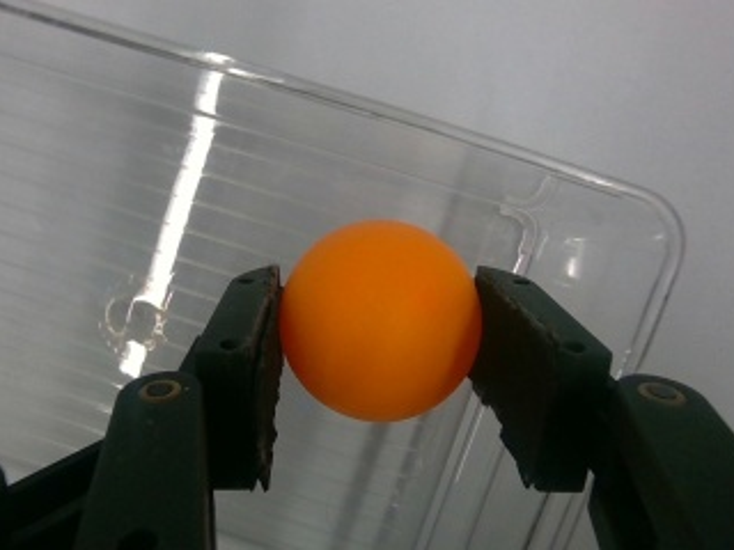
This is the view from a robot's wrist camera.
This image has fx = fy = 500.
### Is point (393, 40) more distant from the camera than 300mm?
No.

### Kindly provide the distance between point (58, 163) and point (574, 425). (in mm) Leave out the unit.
183

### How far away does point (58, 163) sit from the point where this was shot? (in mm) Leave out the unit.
172

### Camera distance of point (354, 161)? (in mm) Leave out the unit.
172

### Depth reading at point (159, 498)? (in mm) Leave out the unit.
48

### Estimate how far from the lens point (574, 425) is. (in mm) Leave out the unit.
73

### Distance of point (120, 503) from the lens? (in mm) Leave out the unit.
47

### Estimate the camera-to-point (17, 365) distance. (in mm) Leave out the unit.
183

